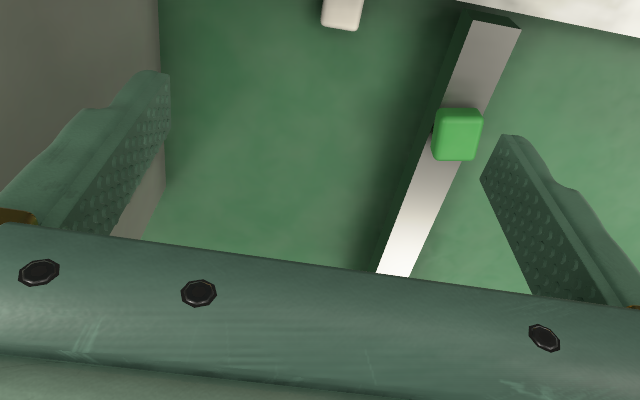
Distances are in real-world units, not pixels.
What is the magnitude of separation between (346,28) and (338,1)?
2.1 centimetres

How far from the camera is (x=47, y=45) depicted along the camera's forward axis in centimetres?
20.6

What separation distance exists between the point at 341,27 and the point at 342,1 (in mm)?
19

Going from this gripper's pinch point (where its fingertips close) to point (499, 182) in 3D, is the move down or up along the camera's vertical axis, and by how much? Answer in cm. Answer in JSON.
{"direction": "down", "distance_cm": 1.8}

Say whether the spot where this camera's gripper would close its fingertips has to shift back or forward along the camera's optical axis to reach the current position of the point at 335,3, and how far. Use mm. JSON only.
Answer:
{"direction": "forward", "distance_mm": 177}

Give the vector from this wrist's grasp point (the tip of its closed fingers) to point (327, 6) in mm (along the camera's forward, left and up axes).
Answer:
(179, 0, 121)

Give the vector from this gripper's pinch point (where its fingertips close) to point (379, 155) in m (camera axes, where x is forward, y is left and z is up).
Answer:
(0.283, -0.053, 0.020)

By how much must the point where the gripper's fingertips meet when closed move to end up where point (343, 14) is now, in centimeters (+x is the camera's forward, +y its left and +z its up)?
(18.2, -1.2, 11.7)

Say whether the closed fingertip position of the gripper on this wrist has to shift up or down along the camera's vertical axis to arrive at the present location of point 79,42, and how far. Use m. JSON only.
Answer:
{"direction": "up", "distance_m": 0.060}

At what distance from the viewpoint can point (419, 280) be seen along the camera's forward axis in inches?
2.74

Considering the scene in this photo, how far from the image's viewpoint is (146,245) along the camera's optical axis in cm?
6.5

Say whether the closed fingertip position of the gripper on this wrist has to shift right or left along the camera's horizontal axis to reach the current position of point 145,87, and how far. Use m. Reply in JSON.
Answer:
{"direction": "left", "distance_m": 0.056}

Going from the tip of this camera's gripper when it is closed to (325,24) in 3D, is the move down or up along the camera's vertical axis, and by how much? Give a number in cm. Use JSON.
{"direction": "up", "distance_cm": 11.1}

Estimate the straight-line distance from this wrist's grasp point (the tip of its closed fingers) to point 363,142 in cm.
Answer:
27.9

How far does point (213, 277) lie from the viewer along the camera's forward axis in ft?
0.204

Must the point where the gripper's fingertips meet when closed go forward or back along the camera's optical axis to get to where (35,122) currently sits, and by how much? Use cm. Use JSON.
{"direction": "forward", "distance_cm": 5.5}

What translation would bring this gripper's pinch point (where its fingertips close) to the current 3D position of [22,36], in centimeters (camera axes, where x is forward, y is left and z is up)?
(3.6, 13.2, 4.5)

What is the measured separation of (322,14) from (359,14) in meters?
0.028

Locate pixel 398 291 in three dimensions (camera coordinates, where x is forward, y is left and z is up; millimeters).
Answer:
(67, -12, -14)

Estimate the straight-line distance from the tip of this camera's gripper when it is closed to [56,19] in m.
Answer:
0.157
